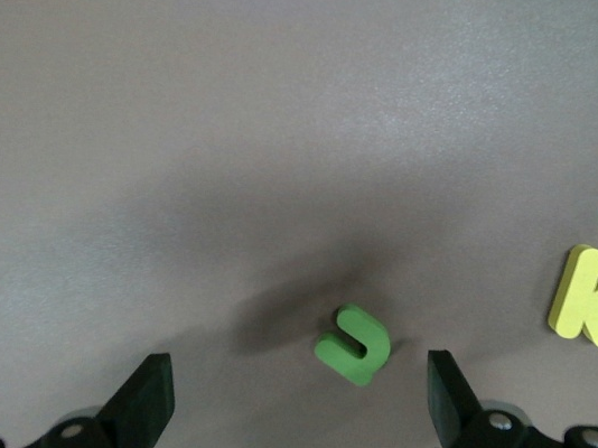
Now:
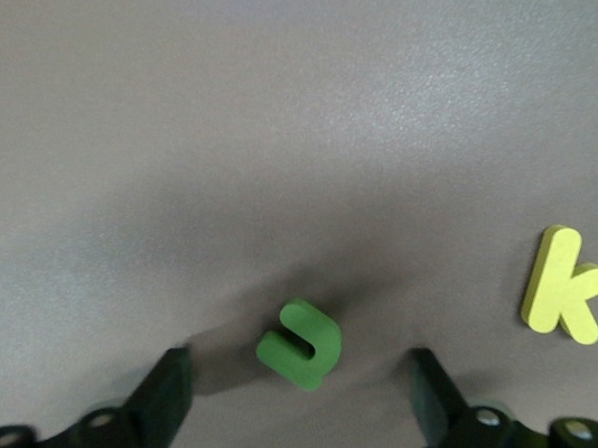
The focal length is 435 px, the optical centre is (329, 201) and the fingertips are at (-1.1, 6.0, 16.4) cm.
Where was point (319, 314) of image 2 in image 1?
[371, 318]
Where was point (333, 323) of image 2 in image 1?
[382, 327]
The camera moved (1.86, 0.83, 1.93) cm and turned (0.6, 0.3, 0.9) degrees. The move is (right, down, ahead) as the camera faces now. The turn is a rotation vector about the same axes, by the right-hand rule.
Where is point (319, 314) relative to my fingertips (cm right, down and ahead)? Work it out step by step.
In image 1: (371, 318)
Lens distortion: small
With the camera's turn undone = (371, 318) rotated by (-0.6, -0.3, -0.9) degrees = (371, 322)
Parallax in x = 371 − 319 = 52 px
Pixels from centre = 371 − 329 = 42 px
Depth = (focal length × move right − pixels from centre × move ahead) ÷ parallax = (435 × 1.86 − 42 × 1.93) ÷ 52 = (809.1 − 81.06) ÷ 52 = 728.04 ÷ 52 = 14.0 cm
Right of the camera = (x − centre x) × depth ÷ focal length = (319 − 329) × 14.0 ÷ 435 = -0.3 cm
Down from the camera = (y − centre y) × depth ÷ focal length = (314 − 201) × 14.0 ÷ 435 = 3.6 cm
From the fingertips = (right, down, depth) − fingertips = (-0.3, 3.6, 14.0) − (-1.1, 6.0, 16.4) = (0.8, -2.4, -2.4) cm
Would the fingertips close on that exact spot? no
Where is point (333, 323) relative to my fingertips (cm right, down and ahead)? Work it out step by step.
In image 1: (382, 327)
Lens distortion: small
With the camera's turn undone = (382, 327) rotated by (-0.6, -0.3, -0.9) degrees = (382, 331)
Parallax in x = 382 − 333 = 49 px
Pixels from centre = 382 − 329 = 53 px
Depth = (focal length × move right − pixels from centre × move ahead) ÷ parallax = (435 × 1.86 − 53 × 1.93) ÷ 49 = (809.1 − 102.29) ÷ 49 = 706.81 ÷ 49 = 14.4 cm
Right of the camera = (x − centre x) × depth ÷ focal length = (333 − 329) × 14.4 ÷ 435 = 0.1 cm
Down from the camera = (y − centre y) × depth ÷ focal length = (323 − 201) × 14.4 ÷ 435 = 4.0 cm
From the fingertips = (right, down, depth) − fingertips = (0.1, 4.0, 14.4) − (-1.1, 6.0, 16.4) = (1.2, -2.0, -2.0) cm
Would the fingertips close on that exact spot? no
